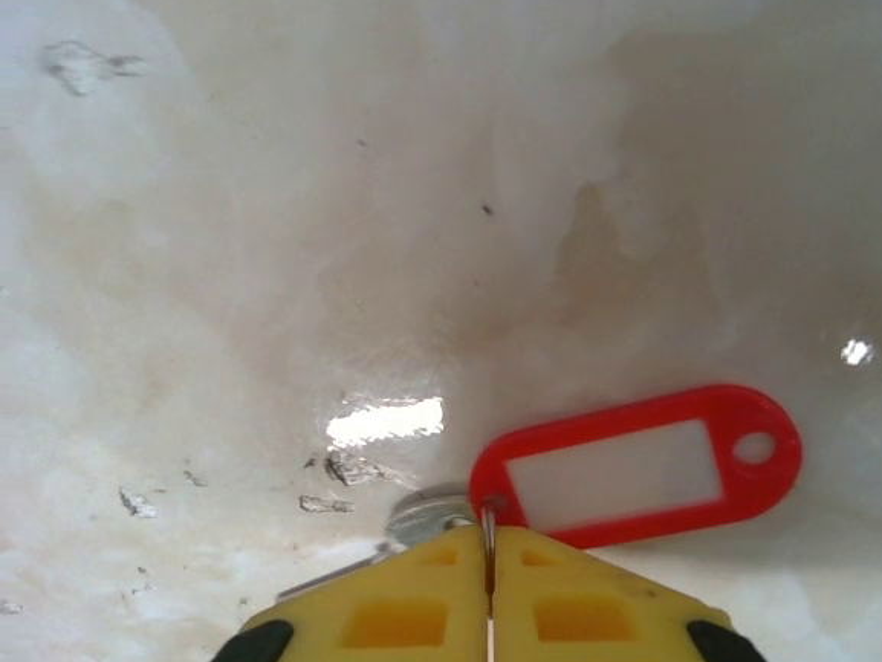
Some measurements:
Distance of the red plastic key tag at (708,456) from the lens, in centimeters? Around 8.7 cm.
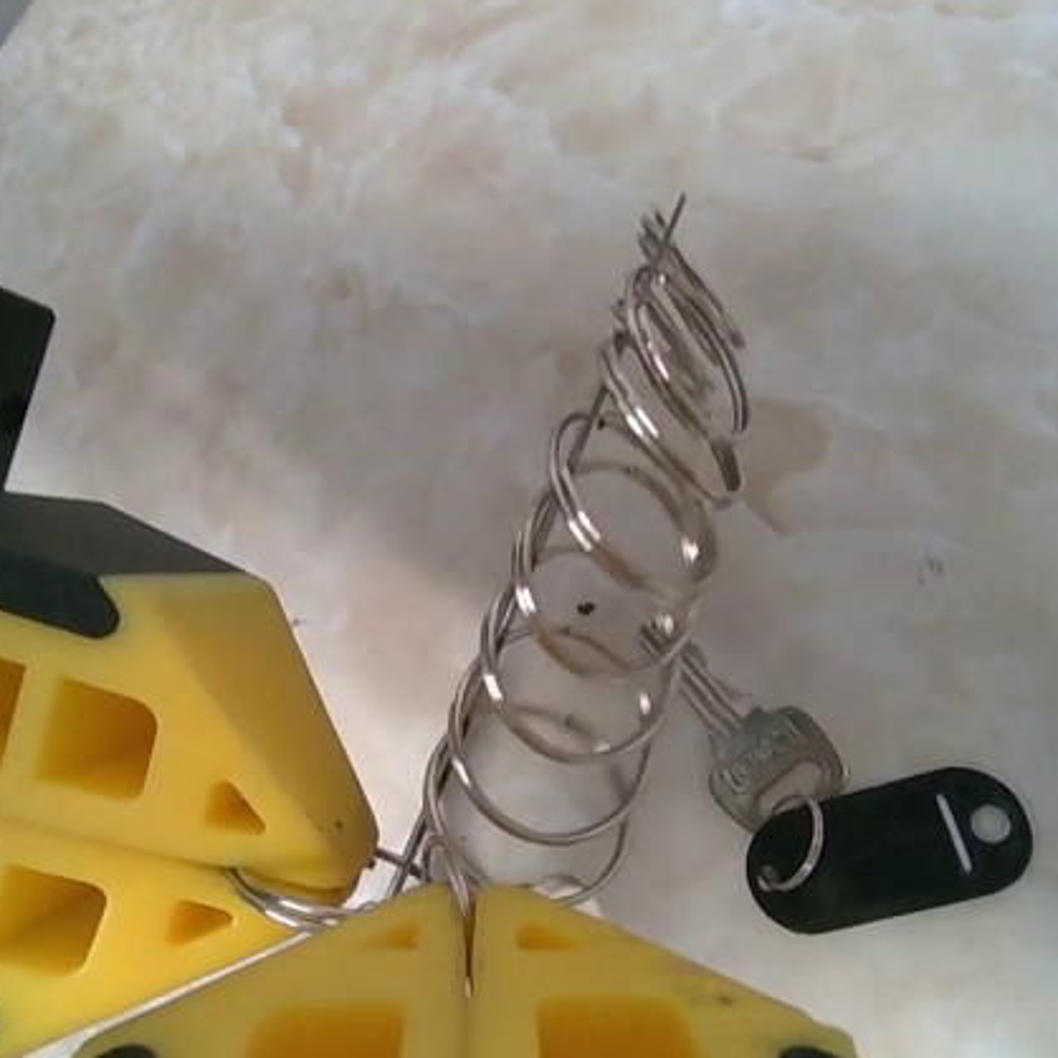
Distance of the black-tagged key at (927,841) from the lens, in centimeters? Around 17.3 cm.
